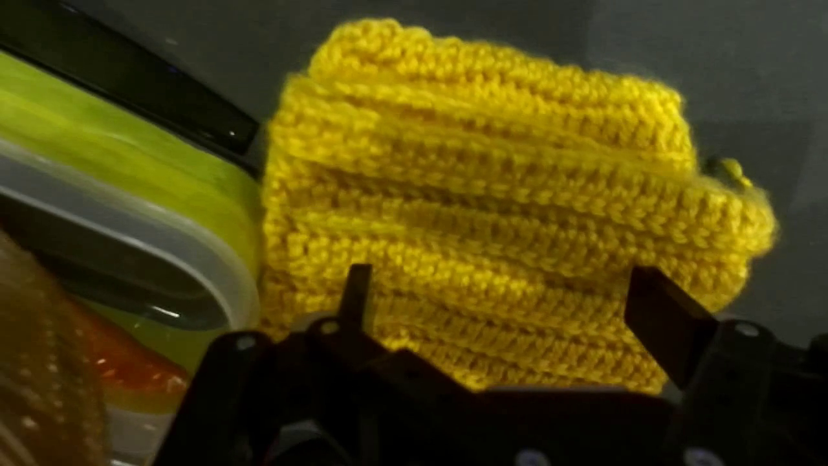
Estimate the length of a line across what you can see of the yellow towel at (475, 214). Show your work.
Actual span ~ 16.7 cm
Endpoints: (265, 164), (748, 279)
Apparent span = sqrt((748 - 265)**2 + (279 - 164)**2) = 497 px
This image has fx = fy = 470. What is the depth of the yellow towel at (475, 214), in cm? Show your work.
Depth = focal length * actual span / apparent span = 470 * 16.7 / 497 = 15.8 cm
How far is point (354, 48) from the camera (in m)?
0.152
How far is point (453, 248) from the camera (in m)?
0.161
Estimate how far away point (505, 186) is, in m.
0.149
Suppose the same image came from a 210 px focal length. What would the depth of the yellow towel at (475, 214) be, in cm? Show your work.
Depth = focal length * actual span / apparent span = 210 * 16.7 / 497 = 7.1 cm
